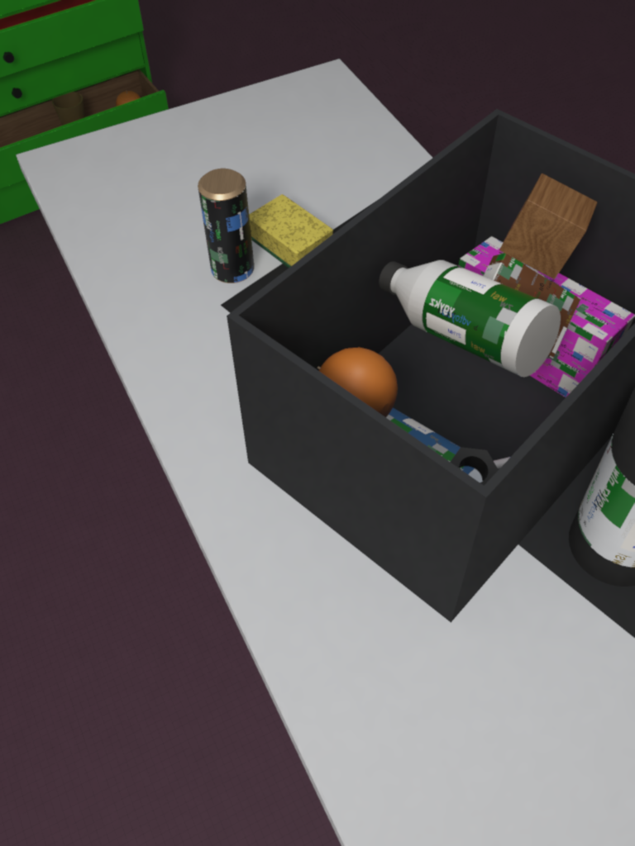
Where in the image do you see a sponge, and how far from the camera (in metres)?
(287, 230), 1.029 metres

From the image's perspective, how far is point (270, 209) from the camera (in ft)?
3.452

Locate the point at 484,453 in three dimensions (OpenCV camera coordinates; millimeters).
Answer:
(139, 26, 709)

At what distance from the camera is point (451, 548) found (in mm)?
679

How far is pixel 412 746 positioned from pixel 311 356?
369mm

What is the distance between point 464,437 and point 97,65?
6.503ft

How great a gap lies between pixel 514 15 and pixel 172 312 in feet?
8.728

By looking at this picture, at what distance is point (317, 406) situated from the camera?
2.252ft

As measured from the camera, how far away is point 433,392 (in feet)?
3.032

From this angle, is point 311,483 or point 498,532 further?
point 311,483

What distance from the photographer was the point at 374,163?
116.3 centimetres

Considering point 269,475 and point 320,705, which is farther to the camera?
point 269,475

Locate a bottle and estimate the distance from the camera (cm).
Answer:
(475,313), 74.2 cm

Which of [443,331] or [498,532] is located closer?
[498,532]

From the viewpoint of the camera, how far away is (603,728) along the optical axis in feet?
2.350

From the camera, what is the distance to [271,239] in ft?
3.388

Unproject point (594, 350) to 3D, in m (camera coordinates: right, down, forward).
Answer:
(0.276, -0.072, 0.849)

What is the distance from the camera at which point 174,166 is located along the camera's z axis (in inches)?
45.86

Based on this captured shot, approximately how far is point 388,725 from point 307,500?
22.2 centimetres
